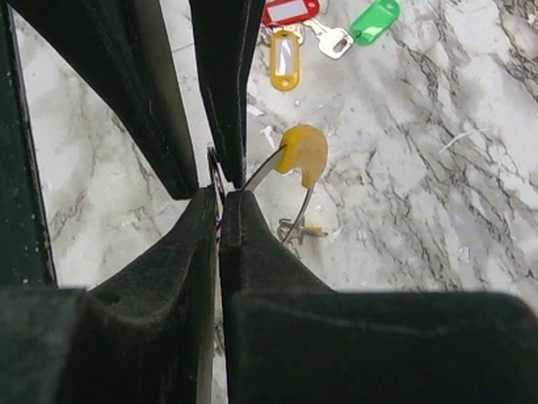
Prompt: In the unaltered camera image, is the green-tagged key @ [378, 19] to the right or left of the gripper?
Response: right

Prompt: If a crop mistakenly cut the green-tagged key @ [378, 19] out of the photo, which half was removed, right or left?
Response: right

